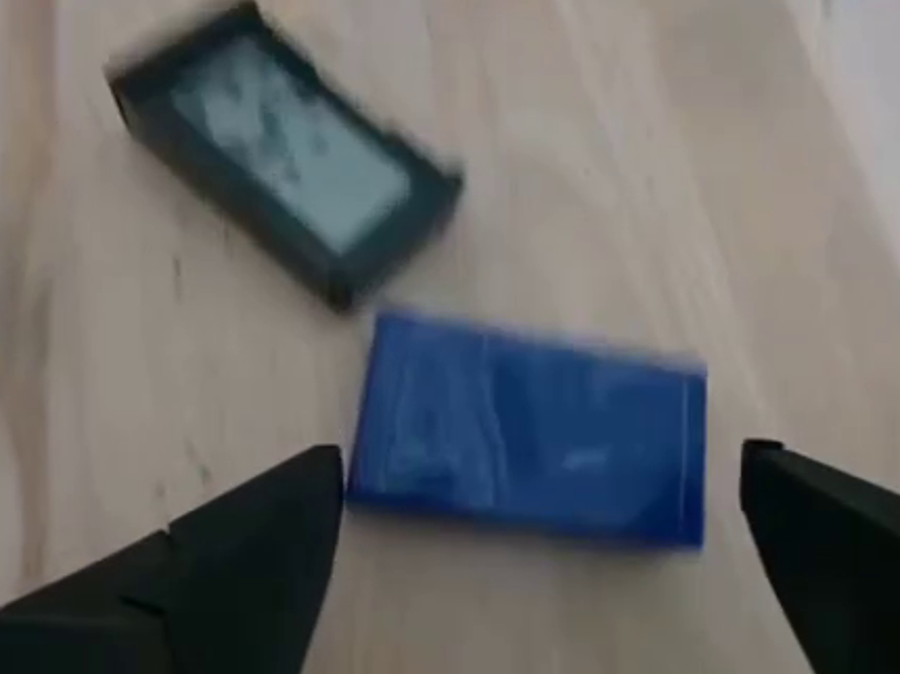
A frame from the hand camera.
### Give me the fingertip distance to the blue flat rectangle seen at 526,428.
Around 12 mm, I'd say.

